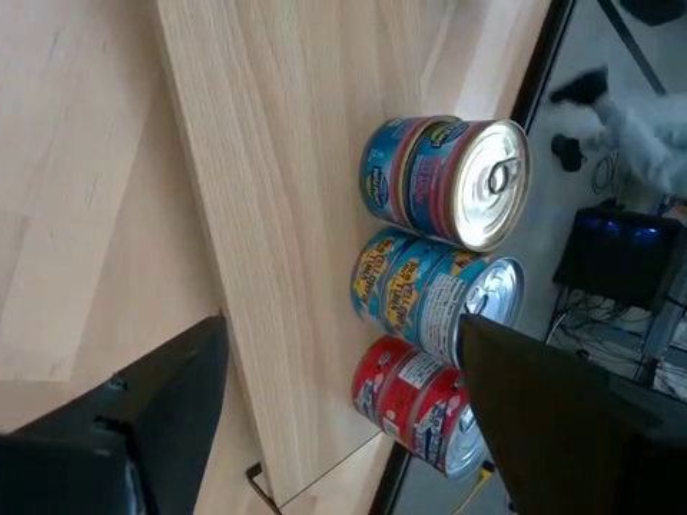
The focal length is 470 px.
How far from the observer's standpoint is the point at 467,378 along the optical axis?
106 millimetres

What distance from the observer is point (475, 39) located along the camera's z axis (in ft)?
1.524

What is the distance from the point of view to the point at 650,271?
2567 mm

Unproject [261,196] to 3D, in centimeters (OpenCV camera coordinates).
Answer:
(-5.3, -3.9, 29.6)

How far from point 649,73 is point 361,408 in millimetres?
3320

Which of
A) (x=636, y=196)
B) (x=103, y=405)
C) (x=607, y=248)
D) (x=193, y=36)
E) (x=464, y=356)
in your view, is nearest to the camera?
(x=103, y=405)

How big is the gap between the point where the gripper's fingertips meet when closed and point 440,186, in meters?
0.206

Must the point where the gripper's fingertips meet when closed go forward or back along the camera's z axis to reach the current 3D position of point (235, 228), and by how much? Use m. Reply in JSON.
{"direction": "forward", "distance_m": 0.179}

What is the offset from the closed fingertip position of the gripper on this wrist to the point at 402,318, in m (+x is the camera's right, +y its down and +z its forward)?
(0.041, 0.025, 0.225)

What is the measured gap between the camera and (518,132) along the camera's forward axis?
1.045ft

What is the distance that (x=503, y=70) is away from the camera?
50.7 cm

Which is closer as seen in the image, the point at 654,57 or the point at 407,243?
the point at 407,243

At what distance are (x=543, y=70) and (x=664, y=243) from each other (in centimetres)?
246.2

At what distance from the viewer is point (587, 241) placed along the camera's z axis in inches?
109.26

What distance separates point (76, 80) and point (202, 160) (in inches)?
3.20

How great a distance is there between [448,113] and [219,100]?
27.6cm

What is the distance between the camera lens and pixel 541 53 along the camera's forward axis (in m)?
0.533

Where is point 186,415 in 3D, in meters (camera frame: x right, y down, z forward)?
(-0.026, 0.026, 0.075)

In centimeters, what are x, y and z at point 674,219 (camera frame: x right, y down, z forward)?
(169.7, -19.6, 257.0)

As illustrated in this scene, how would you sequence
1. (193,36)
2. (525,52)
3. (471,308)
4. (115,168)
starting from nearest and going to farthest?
1. (193,36)
2. (115,168)
3. (471,308)
4. (525,52)

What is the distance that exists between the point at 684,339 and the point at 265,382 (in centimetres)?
321.8

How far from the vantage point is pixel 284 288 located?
32.8 cm

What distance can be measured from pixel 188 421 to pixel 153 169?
245 millimetres

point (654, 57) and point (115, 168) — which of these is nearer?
point (115, 168)

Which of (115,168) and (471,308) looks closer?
(115,168)

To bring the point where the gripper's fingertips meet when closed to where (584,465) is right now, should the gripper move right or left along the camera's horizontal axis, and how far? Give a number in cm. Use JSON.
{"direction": "right", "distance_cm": 3.5}

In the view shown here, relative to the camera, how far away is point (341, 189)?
0.340m
